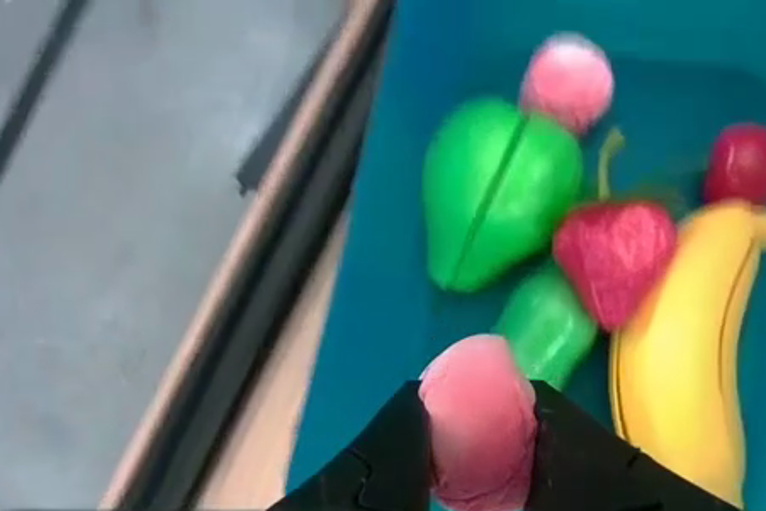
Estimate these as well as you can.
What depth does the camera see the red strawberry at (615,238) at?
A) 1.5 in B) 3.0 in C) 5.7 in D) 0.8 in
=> C
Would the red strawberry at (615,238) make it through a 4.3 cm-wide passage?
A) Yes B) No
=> A
